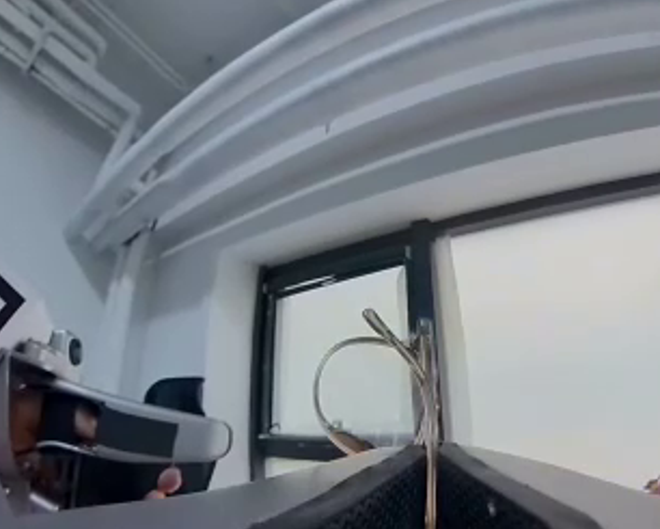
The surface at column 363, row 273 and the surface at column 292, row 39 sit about 927 mm from each other.
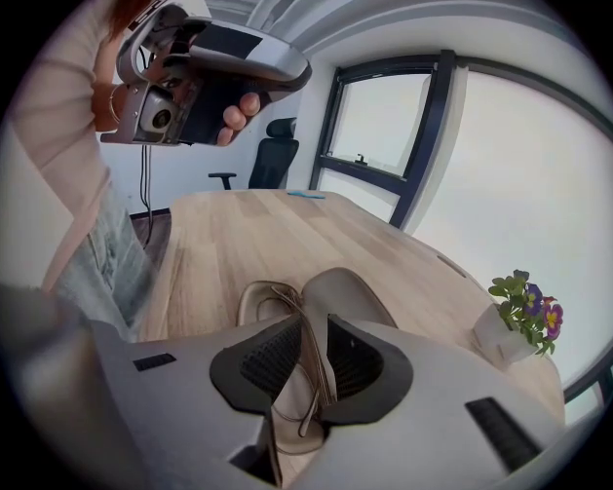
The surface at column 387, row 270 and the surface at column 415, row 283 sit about 70 mm from each other.
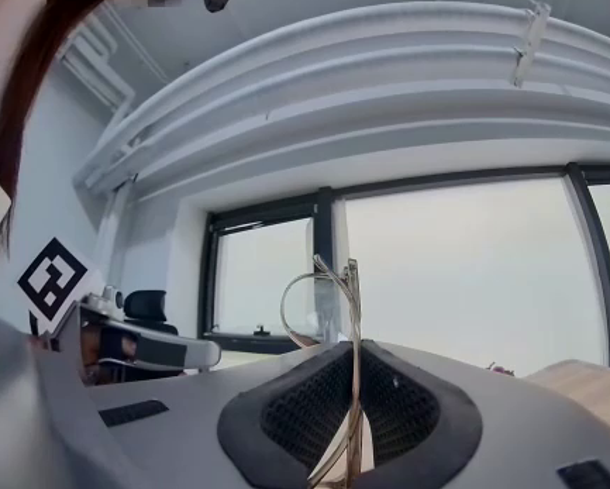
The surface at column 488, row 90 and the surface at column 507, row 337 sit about 1297 mm from each other.
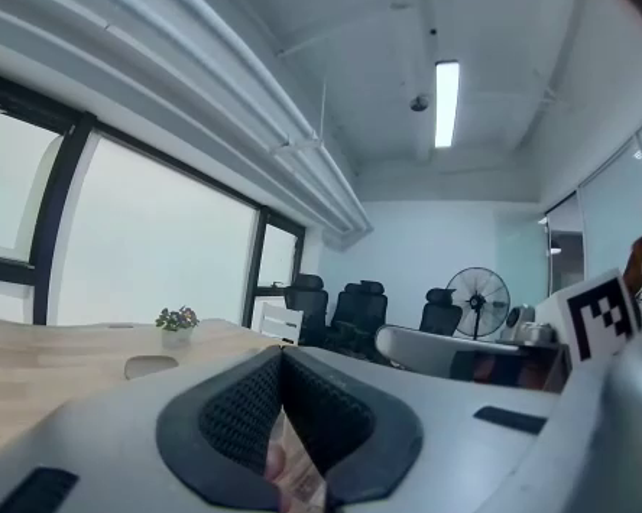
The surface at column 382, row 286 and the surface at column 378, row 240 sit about 1055 mm from each other.
